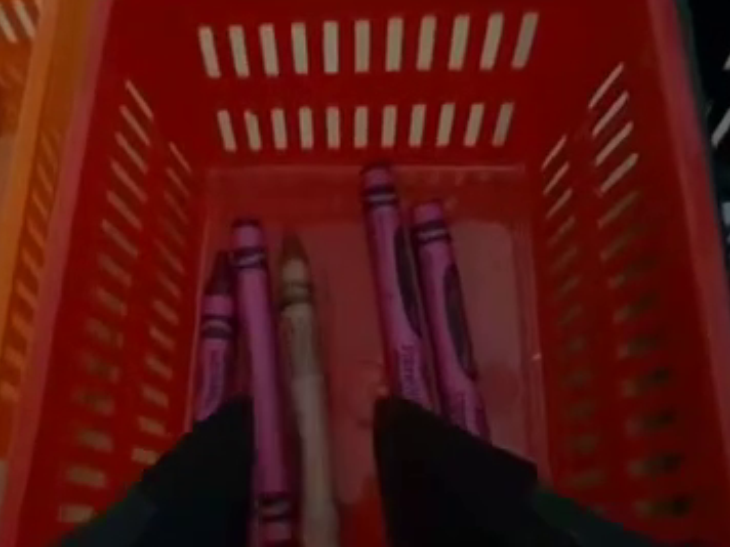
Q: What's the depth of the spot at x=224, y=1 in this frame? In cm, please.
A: Maybe 14.3 cm.
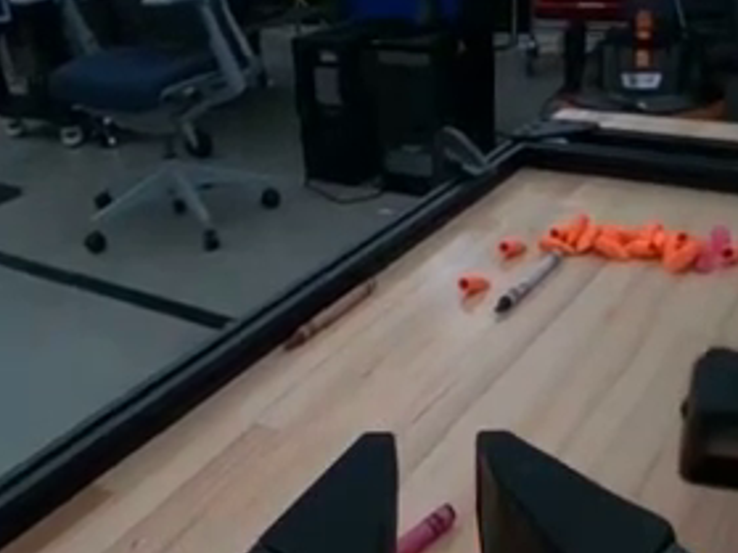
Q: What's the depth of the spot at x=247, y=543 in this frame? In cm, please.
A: Maybe 35.9 cm.
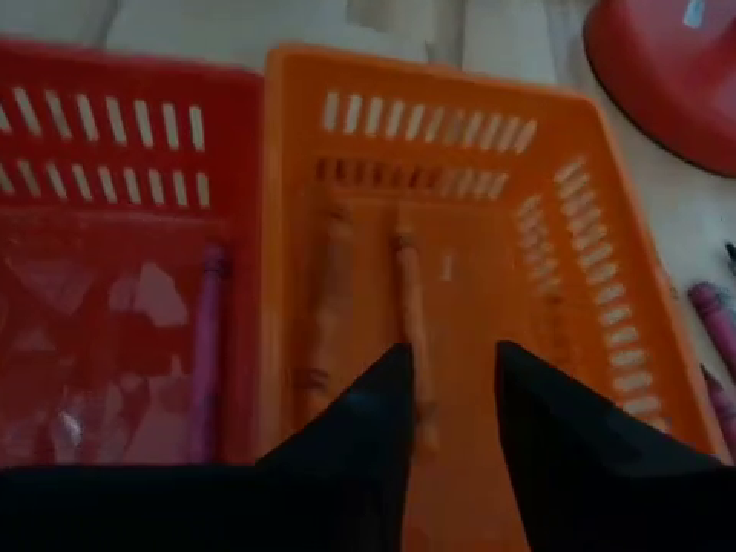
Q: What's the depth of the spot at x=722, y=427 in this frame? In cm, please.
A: Maybe 18.0 cm.
